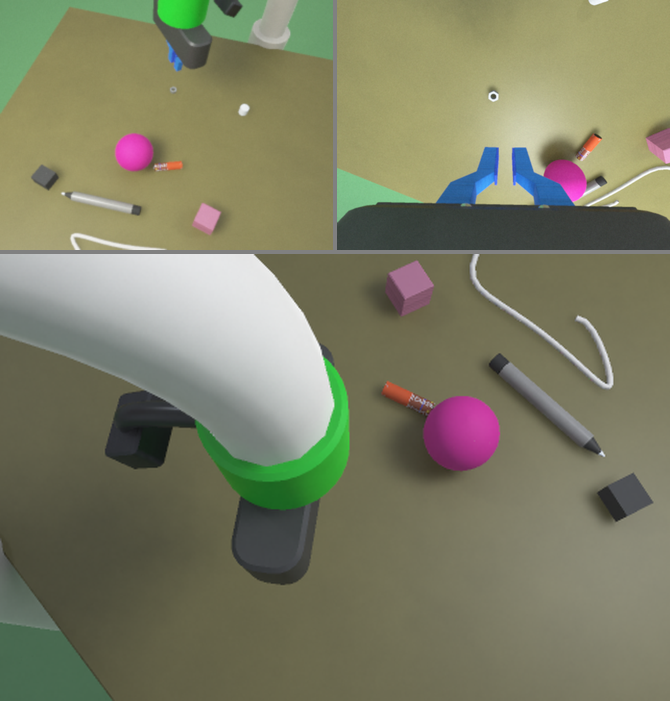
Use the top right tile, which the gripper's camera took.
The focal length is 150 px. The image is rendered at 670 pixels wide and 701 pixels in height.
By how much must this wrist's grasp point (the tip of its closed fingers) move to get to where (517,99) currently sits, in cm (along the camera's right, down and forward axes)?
(1.9, -5.9, 8.7)

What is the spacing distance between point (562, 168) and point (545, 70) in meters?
0.15

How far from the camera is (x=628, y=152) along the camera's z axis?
0.840 ft

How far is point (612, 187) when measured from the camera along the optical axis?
308 millimetres

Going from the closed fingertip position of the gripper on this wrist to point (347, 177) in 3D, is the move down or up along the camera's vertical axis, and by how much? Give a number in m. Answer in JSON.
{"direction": "down", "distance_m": 0.477}

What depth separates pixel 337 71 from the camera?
0.19 m

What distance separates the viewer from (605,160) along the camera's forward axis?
26.6cm

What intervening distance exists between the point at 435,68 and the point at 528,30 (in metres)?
0.12

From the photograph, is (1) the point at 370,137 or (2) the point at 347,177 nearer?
(1) the point at 370,137

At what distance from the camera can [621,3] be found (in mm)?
151

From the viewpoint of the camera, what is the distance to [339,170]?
52.77 inches

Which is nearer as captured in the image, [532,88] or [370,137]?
[532,88]

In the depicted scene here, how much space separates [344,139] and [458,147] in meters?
0.19

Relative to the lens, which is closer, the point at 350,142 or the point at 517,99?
the point at 517,99

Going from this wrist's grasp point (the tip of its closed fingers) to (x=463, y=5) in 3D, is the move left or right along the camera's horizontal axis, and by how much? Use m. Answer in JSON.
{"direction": "left", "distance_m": 0.044}

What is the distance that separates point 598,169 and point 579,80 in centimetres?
18.5

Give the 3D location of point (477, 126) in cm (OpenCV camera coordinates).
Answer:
(-4.2, 0.2, 23.1)

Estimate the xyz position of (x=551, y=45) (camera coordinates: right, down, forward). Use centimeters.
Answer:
(5.7, -9.4, 17.1)

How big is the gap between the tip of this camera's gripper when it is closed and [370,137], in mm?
258

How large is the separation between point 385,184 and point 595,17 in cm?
45.4

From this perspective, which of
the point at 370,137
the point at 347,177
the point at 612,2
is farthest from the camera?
the point at 347,177

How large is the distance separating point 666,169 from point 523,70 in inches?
12.83

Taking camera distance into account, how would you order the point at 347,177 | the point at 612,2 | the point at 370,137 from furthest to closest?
the point at 347,177, the point at 370,137, the point at 612,2

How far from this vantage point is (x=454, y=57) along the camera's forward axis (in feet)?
0.59

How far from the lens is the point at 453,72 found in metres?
0.19

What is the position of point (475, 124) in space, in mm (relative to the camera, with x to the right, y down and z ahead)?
(-44, -1, 229)

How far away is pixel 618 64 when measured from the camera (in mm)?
182
